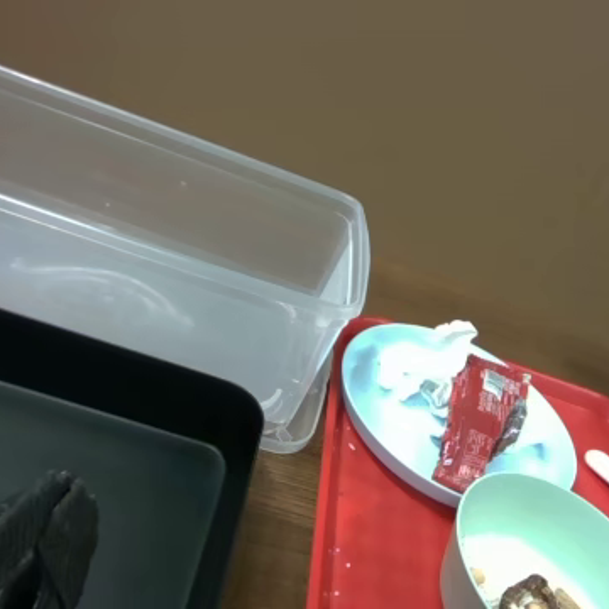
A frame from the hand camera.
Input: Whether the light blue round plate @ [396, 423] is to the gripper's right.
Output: yes
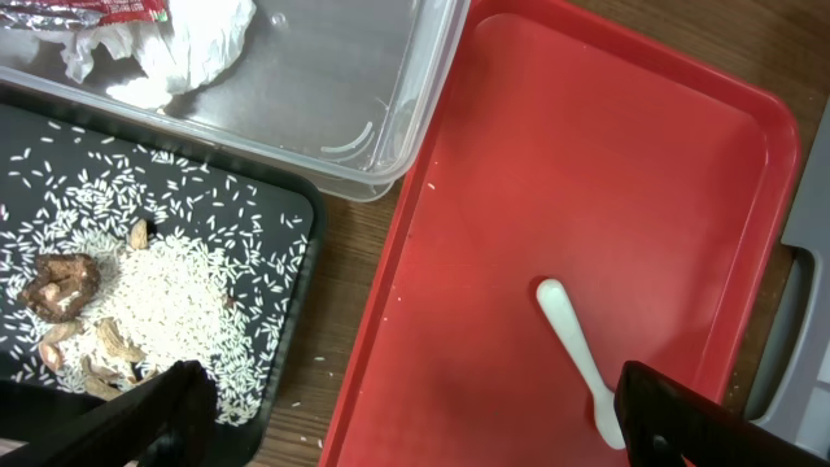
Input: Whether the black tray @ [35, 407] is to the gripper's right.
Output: no
